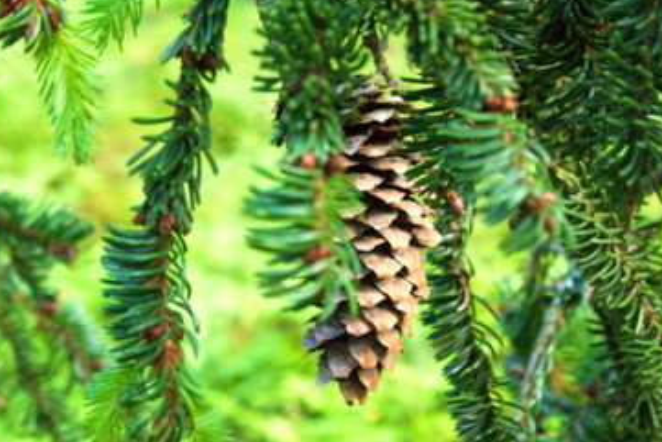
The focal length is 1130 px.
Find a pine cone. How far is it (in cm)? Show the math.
Pixel: (376, 252)
Edge pixels: (362, 402), (391, 98)
Size in the image = √((391 − 362)² + (402 − 98)²) = 305 px
Physical size ≈ 11.4 cm
Distance from the camera = focal length × physical size ÷ size in the image = 1130 × 11.4 ÷ 305 = 42.2 cm
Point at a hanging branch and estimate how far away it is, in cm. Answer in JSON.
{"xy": [160, 255], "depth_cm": 40.7}
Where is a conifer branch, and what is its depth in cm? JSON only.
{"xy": [472, 365], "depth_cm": 47.1}
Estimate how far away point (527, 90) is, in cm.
42.6
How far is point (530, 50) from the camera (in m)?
0.42
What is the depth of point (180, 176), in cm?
40.2
